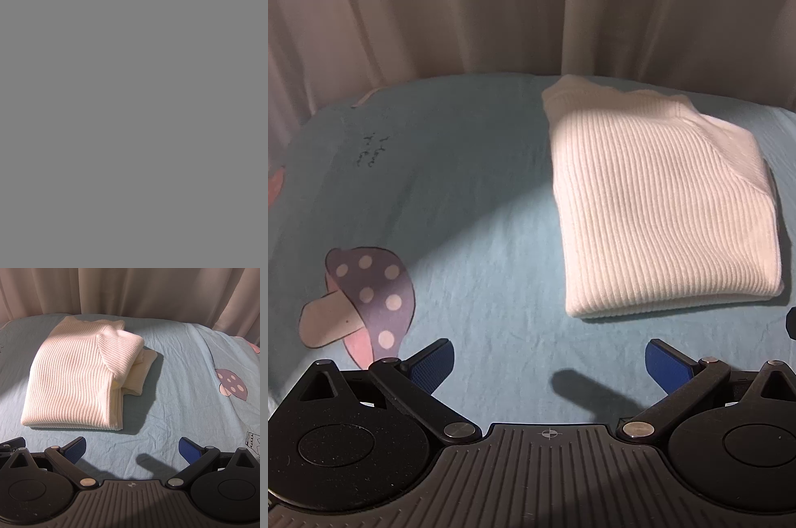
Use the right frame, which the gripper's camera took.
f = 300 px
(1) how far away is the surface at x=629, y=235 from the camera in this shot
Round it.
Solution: 20cm from the camera.
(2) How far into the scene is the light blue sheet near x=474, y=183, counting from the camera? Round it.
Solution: Roughly 29cm.
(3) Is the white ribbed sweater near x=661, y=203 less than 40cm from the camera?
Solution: Yes
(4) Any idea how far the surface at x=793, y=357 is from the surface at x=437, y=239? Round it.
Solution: It's about 32cm.
